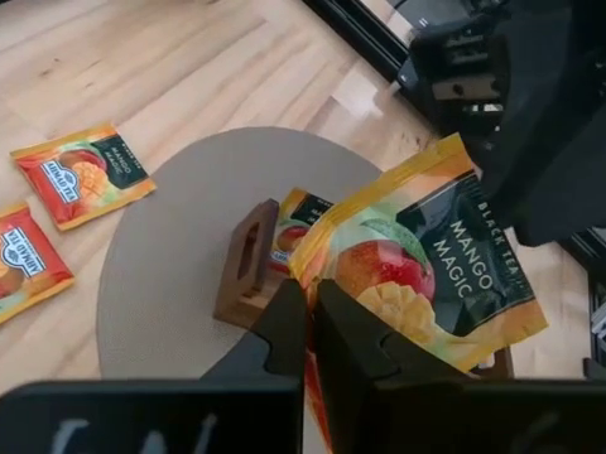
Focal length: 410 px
- What's the camera's distance to the point at [174, 57]? In cm, please. Round it. Don't use digits.
- Thirty-eight centimetres
- For this image, determine the depth of the point at [94, 294]. In cm, please. Round it. Don't use digits.
- Twenty-five centimetres
- How far off is the point at [364, 246] from whoever took this picture? In cm, please. Round it. Don't use digits.
- Eleven centimetres
